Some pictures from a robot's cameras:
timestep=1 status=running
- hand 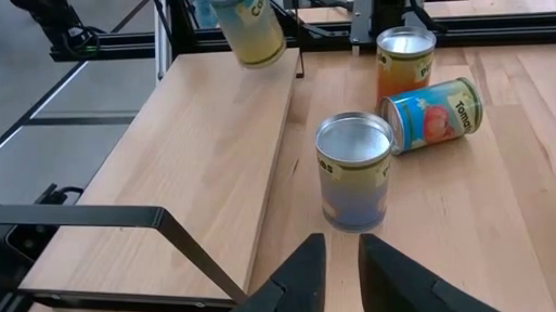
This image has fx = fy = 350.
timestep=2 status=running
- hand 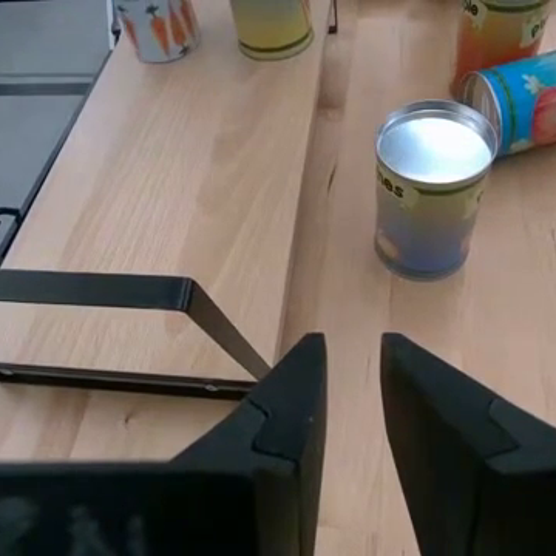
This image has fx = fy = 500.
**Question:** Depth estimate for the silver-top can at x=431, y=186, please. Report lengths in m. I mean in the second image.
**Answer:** approximately 0.27 metres

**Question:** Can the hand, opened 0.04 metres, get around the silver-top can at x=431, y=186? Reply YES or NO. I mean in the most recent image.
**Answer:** NO

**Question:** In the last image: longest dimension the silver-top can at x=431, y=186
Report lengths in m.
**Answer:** approximately 0.12 metres

